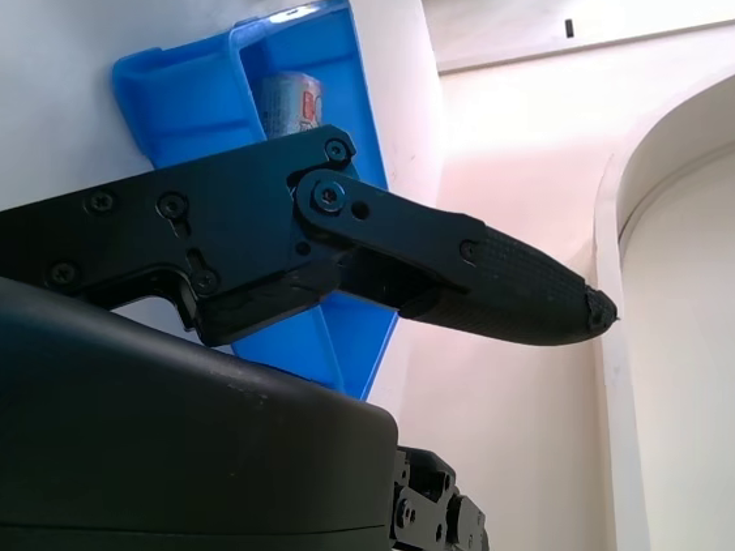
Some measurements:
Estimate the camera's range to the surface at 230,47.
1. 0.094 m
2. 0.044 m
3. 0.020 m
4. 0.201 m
4

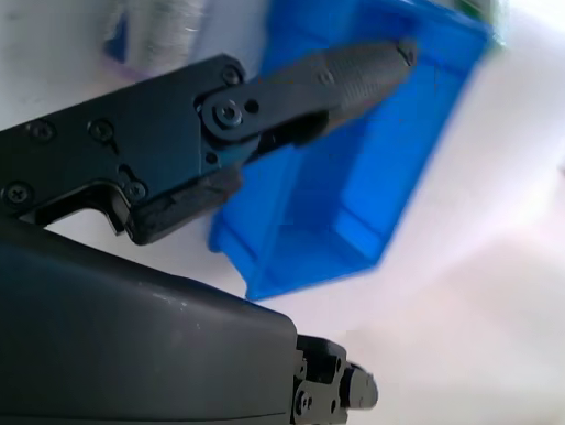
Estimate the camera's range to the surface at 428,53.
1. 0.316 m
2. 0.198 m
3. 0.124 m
1

